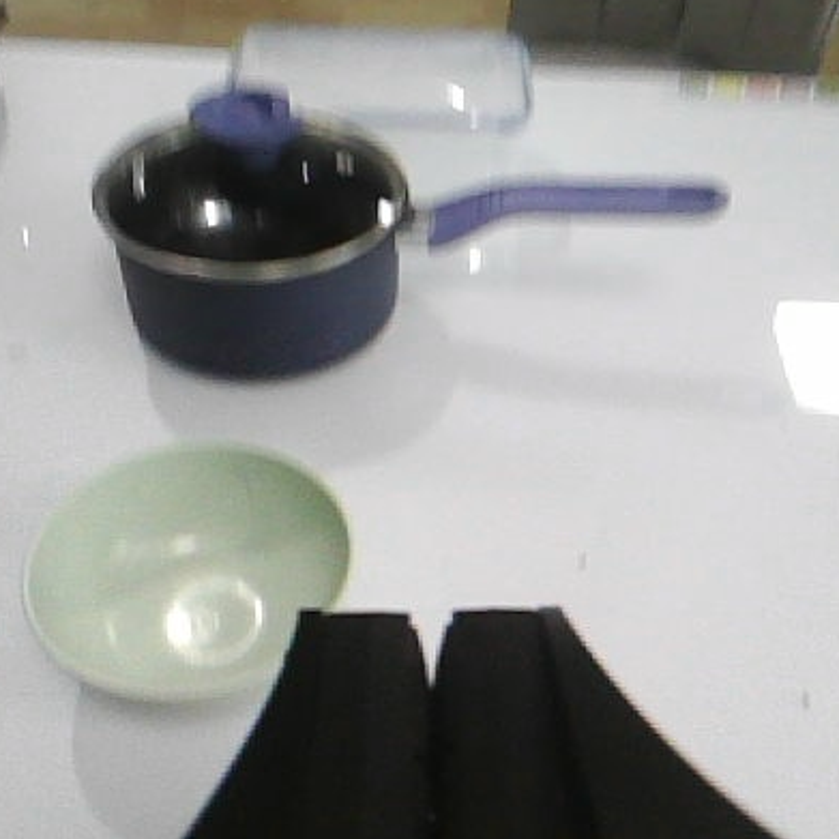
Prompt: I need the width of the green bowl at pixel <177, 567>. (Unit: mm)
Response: ~135 mm

